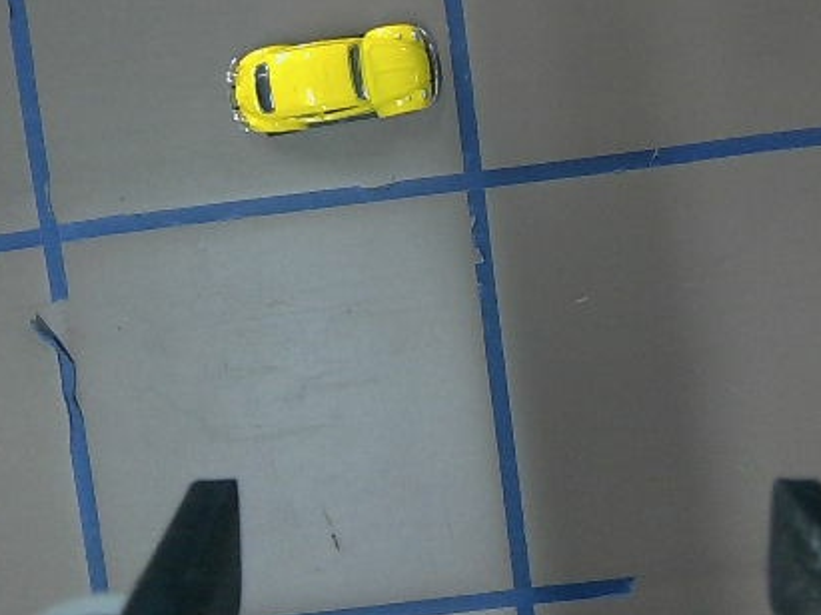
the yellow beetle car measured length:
112 mm
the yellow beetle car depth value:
484 mm
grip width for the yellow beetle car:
42 mm
